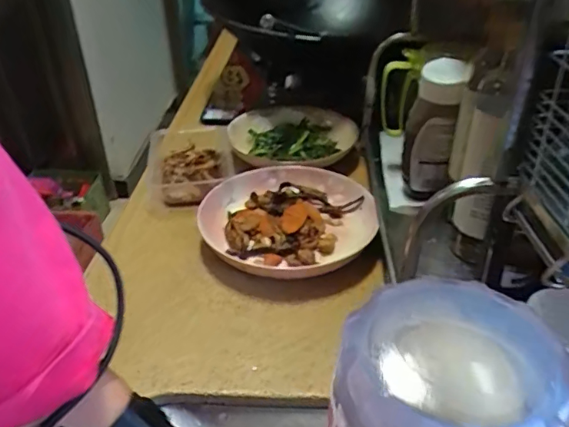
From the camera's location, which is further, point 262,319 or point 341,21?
point 341,21

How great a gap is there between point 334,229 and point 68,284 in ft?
1.244

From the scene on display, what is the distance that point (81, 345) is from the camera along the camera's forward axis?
0.280 metres

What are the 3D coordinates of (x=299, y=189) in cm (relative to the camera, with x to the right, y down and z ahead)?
(2.0, -3.2, 68.1)

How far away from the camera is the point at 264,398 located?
45.2cm

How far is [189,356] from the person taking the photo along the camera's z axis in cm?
48.0

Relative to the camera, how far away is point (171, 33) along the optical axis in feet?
7.829

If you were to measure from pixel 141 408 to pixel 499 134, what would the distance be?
352mm

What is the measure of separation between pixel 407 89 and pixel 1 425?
52.5 centimetres

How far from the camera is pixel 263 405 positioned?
45.6cm

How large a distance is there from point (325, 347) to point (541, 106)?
0.283 metres

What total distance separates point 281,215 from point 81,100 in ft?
4.448

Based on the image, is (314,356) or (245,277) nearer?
(314,356)

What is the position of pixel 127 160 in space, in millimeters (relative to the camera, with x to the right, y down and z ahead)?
(-586, -199, 1934)

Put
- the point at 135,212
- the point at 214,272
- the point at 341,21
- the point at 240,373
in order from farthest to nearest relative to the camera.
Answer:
the point at 341,21, the point at 135,212, the point at 214,272, the point at 240,373

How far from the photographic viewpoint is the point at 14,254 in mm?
253

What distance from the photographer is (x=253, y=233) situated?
608 mm

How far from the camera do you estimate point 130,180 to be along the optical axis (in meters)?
1.887

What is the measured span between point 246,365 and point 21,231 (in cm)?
27.2

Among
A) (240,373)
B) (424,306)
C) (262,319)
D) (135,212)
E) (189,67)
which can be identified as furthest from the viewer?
(189,67)

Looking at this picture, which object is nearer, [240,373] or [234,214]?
[240,373]

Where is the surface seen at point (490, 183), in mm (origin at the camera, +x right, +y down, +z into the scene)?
(151, -22, 382)

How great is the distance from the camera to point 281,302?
54.6 centimetres
